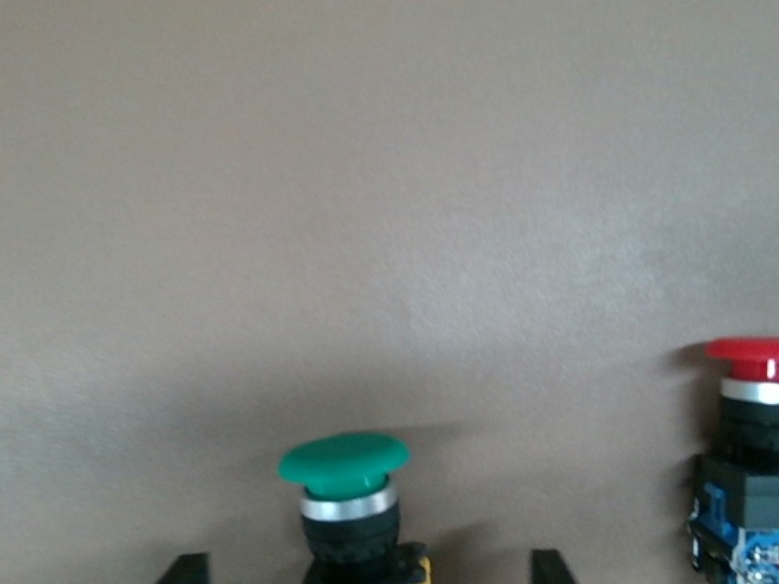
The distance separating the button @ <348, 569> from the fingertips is 0.6cm.
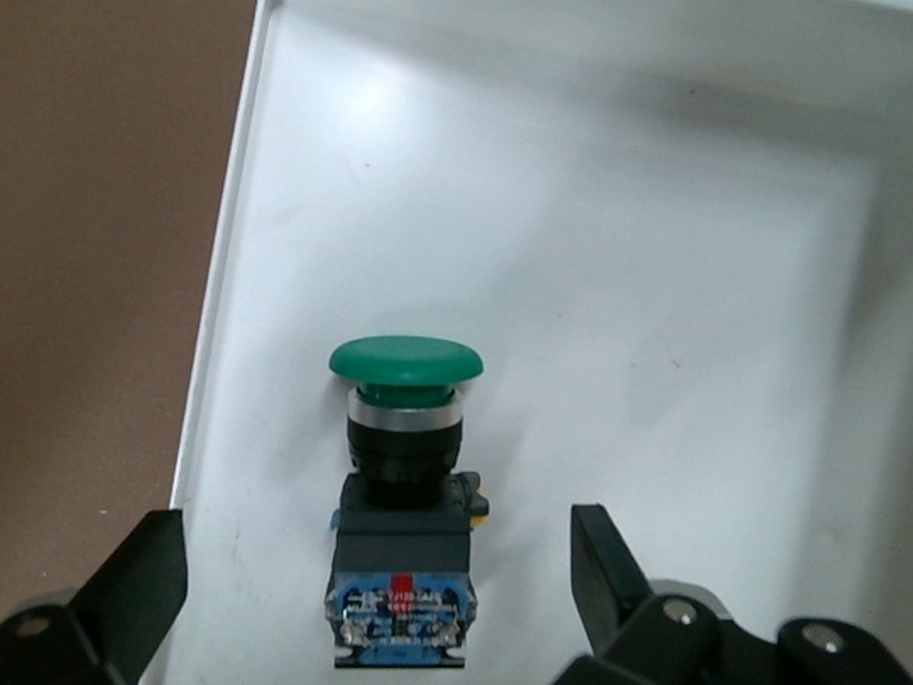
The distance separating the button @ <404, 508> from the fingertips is 0.9cm.
